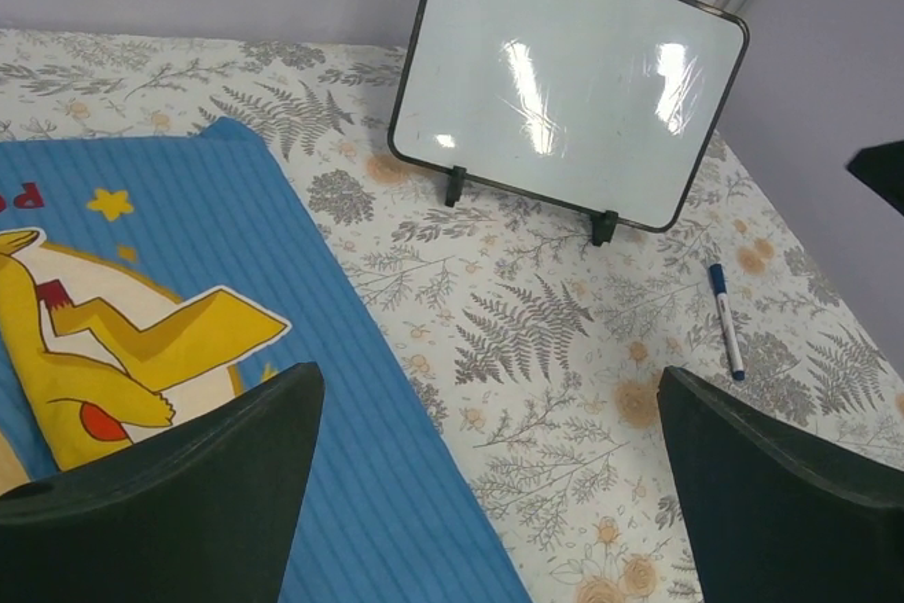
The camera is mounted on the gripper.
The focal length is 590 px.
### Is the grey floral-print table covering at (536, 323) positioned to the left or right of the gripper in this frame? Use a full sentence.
In this image, the grey floral-print table covering at (536, 323) sits on the gripper's right.

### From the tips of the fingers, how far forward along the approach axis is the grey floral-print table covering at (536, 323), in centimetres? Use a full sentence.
Only counting the approach direction, the grey floral-print table covering at (536, 323) is forward of the fingertip plane by 24.2 cm.

